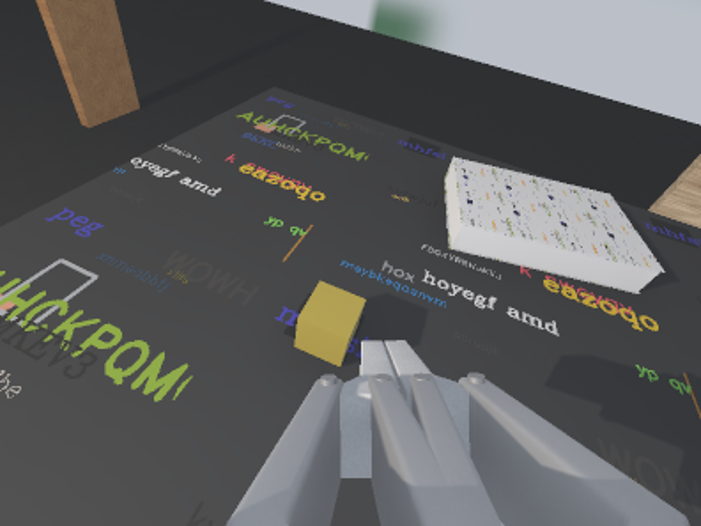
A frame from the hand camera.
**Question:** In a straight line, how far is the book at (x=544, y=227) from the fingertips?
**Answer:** About 11 in from the book at (x=544, y=227).

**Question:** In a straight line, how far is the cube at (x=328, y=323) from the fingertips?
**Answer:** About 3 in from the cube at (x=328, y=323).

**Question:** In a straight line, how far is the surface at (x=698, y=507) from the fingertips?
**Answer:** About 10 in from the surface at (x=698, y=507).

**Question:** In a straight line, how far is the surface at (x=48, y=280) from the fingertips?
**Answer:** About 10 in from the surface at (x=48, y=280).

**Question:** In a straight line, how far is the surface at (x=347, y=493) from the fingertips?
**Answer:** About 4 in from the surface at (x=347, y=493).

